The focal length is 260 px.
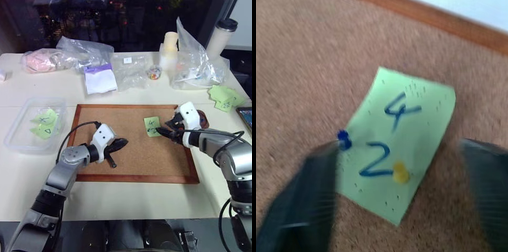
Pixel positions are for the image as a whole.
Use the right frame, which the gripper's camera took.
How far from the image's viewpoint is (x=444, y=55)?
172 mm

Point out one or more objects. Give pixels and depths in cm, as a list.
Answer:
- blue pushpin (343, 137): 13.8 cm
- yellow pushpin (400, 172): 13.0 cm

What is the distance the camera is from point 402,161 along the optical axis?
0.437 feet

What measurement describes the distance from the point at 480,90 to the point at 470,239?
0.086 m

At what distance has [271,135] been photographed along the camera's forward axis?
0.148 metres

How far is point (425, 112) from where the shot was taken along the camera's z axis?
0.484 ft

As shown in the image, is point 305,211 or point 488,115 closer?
point 305,211

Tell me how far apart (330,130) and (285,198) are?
8.0 cm

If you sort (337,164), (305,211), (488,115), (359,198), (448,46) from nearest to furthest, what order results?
(305,211) → (337,164) → (359,198) → (488,115) → (448,46)

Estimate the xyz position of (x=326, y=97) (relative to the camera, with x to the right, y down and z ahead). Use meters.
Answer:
(-0.035, -0.018, 0.160)

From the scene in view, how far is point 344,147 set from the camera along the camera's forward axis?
5.45 inches

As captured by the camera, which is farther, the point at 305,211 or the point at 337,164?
the point at 337,164

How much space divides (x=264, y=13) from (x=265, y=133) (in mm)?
120

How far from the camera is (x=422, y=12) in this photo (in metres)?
0.194

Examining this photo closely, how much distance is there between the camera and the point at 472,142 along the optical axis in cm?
10.3

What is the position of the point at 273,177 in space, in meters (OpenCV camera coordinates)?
(-0.058, 0.028, 0.134)

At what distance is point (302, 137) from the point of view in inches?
5.74

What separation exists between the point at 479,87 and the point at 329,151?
0.105 m
